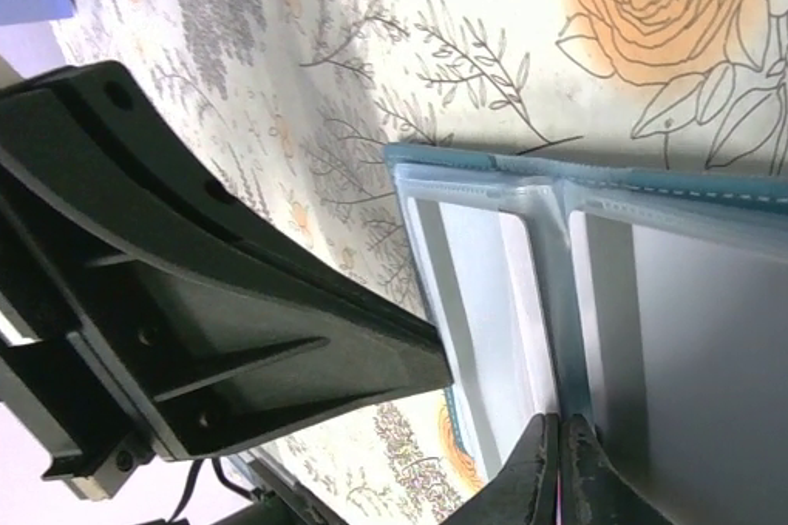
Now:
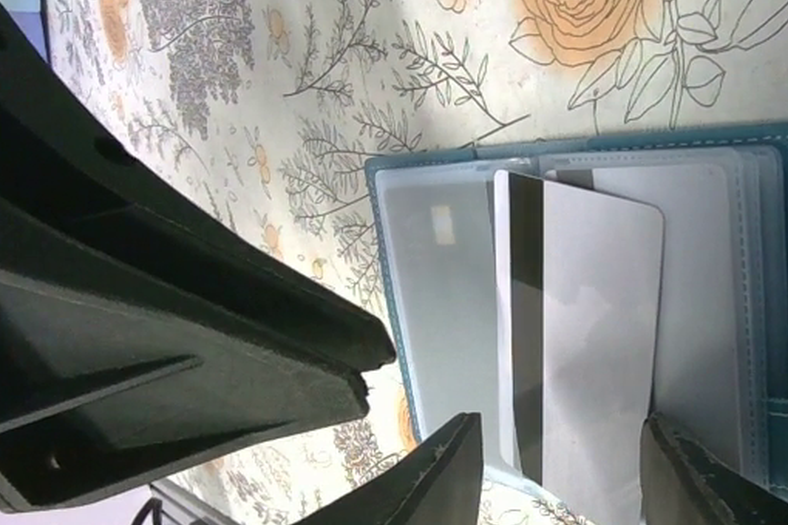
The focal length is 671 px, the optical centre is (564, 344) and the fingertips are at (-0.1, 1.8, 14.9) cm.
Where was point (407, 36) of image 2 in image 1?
[431, 16]
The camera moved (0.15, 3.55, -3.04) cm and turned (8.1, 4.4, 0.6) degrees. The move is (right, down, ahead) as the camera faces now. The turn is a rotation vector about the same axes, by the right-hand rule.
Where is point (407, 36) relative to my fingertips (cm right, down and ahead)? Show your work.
In image 1: (431, 16)
Lens distortion: small
Corrected for the turn = (431, 16) rotated by (-8.1, -4.4, -0.6) degrees = (383, 124)
Shift in y = 124 - 36 = 88 px
Pixels from centre = 124 - 344 = -220 px
Depth = (focal length * move down - pixels from centre * move ahead) / shift = (671 * 3.55 - (-220) * (-3.04)) / 88 = (2382.05 - 668.8) / 88 = 1713.25 / 88 = 19.5 cm
Right of the camera = (x - centre x) * depth / focal length = (407 - 564) * 19.5 / 671 = -4.6 cm
Down from the camera = (y - centre y) * depth / focal length = (36 - 344) * 19.5 / 671 = -9.0 cm
Offset = (right, down, depth) - fingertips = (-4.6, -9.0, 19.5) - (-0.1, 1.8, 14.9) = (-4.5, -10.8, 4.6) cm
Between the fingers? no
